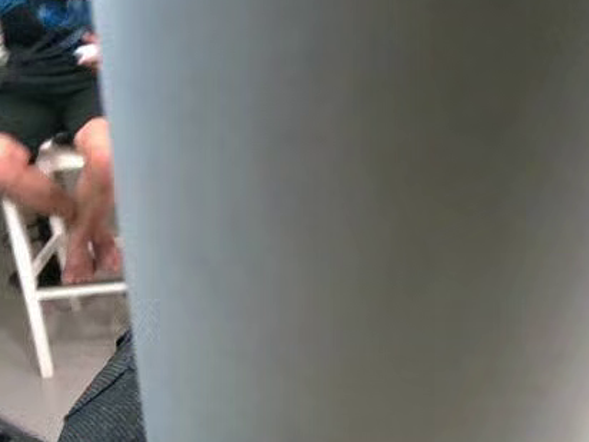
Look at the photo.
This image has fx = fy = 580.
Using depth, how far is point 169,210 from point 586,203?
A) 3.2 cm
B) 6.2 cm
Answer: A) 3.2 cm
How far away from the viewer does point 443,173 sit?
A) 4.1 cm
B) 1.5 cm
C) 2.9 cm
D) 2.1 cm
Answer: A) 4.1 cm
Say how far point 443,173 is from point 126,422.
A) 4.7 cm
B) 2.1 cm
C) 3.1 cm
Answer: A) 4.7 cm
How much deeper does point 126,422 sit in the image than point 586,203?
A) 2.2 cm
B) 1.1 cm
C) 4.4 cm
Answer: A) 2.2 cm
